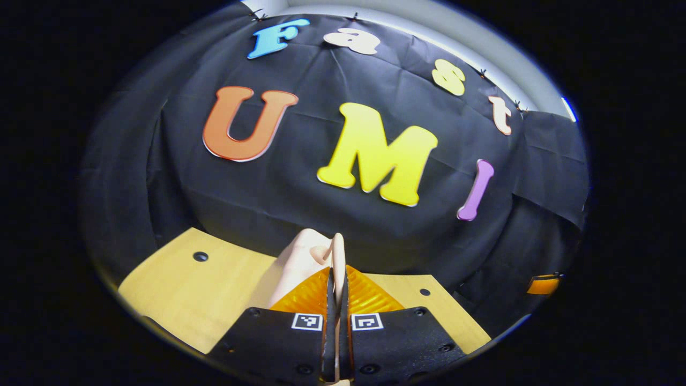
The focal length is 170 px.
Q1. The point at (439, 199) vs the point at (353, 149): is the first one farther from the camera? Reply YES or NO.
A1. YES

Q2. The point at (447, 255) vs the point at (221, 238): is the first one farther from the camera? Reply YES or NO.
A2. YES

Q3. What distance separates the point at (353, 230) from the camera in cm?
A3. ~51.3 centimeters

